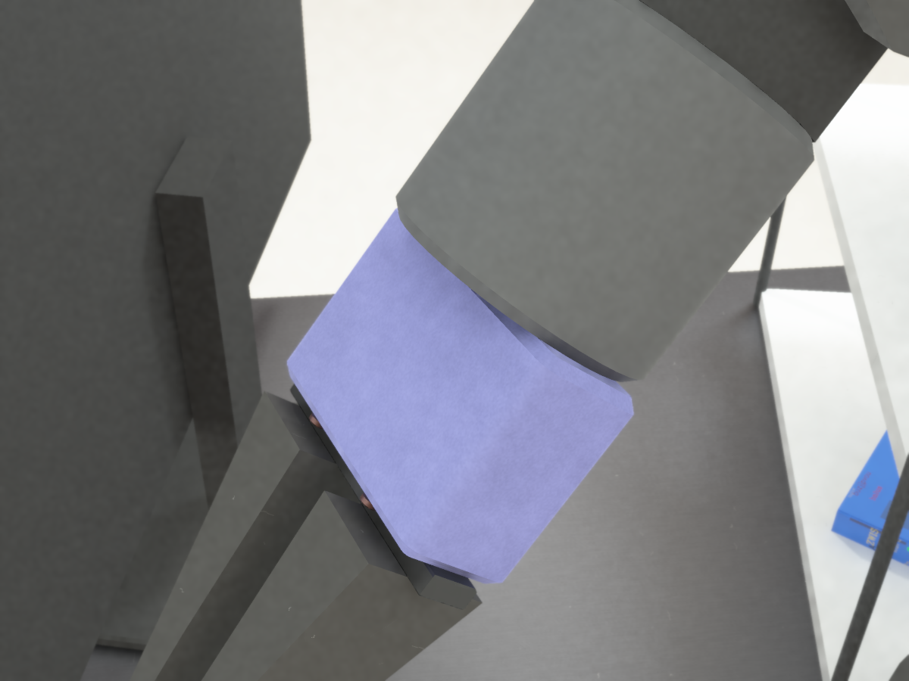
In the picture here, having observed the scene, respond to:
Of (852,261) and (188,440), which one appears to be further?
(188,440)

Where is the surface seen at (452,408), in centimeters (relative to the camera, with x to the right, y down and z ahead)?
(0.0, 1.5, 28.1)

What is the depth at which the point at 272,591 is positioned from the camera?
302 mm

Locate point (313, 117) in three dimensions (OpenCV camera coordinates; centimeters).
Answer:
(-26.6, -42.2, 244.0)

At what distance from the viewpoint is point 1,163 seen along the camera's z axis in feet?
1.606

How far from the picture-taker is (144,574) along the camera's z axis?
812 mm

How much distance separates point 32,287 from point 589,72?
333mm

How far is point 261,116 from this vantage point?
851mm

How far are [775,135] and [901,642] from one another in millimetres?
589

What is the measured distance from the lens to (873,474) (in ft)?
2.790

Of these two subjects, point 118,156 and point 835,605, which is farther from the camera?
point 835,605

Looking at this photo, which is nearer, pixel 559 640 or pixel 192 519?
pixel 559 640

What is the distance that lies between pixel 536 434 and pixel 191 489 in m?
0.630

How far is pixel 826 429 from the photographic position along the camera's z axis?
91.1cm

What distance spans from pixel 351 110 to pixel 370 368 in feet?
7.244

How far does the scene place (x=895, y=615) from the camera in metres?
0.788

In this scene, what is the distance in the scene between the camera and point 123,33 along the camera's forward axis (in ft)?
1.962

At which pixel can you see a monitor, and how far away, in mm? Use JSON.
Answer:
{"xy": [129, 296], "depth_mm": 639}
